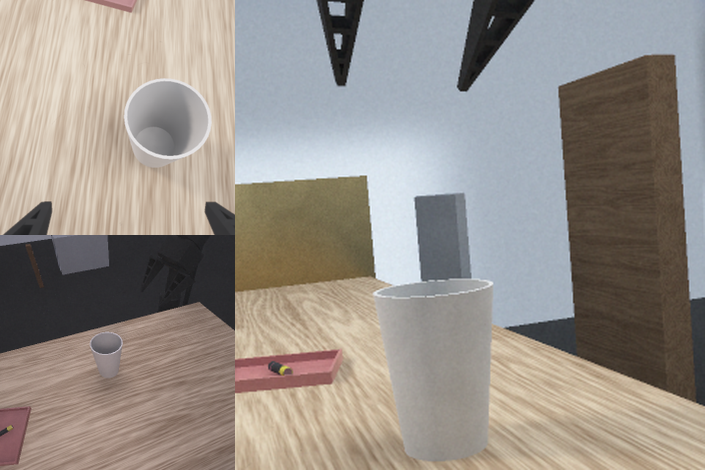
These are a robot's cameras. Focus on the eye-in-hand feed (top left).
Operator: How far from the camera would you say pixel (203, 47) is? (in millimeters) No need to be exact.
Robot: Roughly 429 millimeters from the viewpoint.
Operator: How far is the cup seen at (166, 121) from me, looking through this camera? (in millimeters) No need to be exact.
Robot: Around 357 millimeters.
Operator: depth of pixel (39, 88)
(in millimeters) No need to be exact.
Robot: It's roughly 407 millimeters from the lens.
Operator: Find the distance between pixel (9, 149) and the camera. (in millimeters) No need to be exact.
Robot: Its depth is about 374 millimeters.
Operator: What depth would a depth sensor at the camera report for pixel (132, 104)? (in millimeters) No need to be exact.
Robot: That's 287 millimeters.
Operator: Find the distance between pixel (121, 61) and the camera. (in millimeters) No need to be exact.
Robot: It's roughly 422 millimeters from the lens.
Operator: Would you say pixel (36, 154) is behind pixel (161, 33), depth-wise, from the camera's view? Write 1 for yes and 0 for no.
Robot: 0
